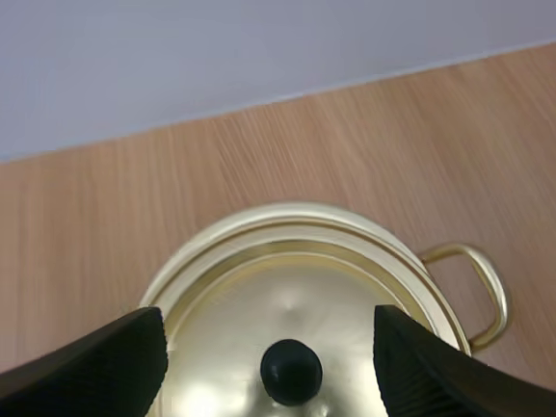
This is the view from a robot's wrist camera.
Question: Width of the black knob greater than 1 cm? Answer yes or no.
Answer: yes

